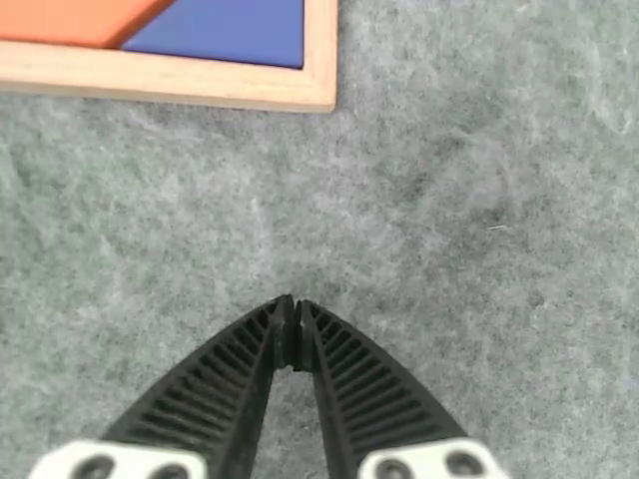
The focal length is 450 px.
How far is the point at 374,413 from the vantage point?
0.086 meters

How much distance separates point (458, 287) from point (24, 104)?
0.446 feet

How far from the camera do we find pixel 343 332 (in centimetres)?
11.2

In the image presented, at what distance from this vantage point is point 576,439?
5.87 inches

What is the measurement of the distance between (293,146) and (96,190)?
5.6cm

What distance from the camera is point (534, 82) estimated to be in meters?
0.153

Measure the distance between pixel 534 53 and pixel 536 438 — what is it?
0.128 meters

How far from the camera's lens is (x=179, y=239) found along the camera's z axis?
128 mm

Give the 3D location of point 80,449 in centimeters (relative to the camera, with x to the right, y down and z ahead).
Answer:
(-3.9, 3.3, 7.0)

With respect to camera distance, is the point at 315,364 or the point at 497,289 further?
the point at 497,289

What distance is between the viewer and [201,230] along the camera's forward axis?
0.129 meters

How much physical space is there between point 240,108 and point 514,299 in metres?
0.105

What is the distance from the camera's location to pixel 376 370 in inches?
3.84

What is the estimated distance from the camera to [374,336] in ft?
0.451

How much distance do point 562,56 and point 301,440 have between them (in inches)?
6.01

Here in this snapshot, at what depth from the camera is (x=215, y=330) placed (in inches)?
5.07

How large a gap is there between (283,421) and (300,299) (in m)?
0.035

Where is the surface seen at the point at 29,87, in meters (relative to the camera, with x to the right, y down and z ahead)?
(-0.079, -0.040, 0.118)

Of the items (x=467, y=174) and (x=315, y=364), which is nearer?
(x=315, y=364)

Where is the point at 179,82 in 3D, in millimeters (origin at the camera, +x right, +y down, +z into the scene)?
(-40, -42, 121)

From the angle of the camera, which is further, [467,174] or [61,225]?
[467,174]
